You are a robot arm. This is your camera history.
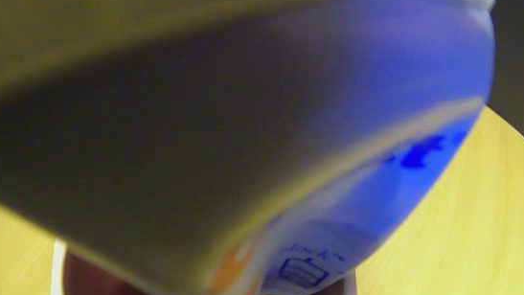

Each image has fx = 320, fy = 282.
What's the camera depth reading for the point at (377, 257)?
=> About 19.7 cm
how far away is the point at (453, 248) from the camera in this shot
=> About 20.6 cm
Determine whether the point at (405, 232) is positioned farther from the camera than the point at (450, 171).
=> No
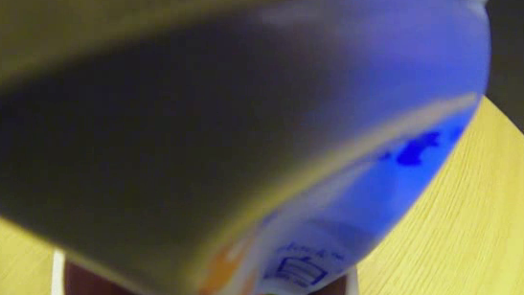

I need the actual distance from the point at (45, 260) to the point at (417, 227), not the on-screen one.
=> About 25.0 cm
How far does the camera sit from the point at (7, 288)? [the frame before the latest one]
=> About 14.3 cm
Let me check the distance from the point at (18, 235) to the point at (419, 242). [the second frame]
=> About 26.9 cm
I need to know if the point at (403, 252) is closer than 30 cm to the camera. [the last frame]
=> Yes
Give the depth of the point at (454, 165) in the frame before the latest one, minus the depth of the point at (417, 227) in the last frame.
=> 6.3 cm
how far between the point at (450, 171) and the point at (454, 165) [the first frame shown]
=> About 1.2 cm
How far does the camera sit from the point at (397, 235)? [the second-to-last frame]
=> About 20.9 cm
